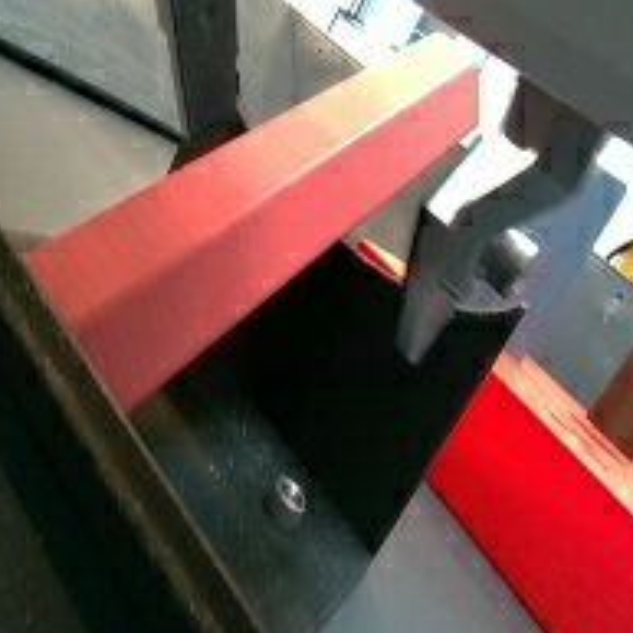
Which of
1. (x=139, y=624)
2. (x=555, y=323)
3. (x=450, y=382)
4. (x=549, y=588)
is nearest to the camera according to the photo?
(x=139, y=624)

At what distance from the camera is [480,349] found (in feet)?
0.462

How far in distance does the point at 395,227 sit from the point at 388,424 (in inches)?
17.94

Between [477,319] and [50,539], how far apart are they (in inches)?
4.30

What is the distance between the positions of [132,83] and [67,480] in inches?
12.87

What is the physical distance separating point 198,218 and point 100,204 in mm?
136

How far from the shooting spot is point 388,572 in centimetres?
16.7

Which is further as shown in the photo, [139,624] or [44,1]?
[44,1]

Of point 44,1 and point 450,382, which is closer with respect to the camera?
point 450,382

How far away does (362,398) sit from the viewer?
6.06 inches

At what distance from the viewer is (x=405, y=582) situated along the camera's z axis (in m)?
0.169

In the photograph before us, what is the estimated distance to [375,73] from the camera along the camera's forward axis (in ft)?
0.518

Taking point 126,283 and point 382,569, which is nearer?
point 126,283

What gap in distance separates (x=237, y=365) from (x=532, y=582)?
142 mm

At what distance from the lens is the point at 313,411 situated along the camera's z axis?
0.160 m

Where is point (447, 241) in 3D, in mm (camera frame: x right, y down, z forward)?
(28, -12, 111)

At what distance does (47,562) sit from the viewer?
0.091 meters

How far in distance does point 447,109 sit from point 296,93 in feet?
1.652

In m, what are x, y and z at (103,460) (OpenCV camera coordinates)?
(-0.028, 0.014, 0.064)

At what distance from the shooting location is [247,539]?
12.0cm

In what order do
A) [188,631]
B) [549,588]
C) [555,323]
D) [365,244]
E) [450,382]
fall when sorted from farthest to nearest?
[555,323] → [365,244] → [549,588] → [450,382] → [188,631]

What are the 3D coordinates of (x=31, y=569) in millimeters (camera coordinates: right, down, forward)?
(-51, 34, 88)

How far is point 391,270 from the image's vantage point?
26.9 centimetres
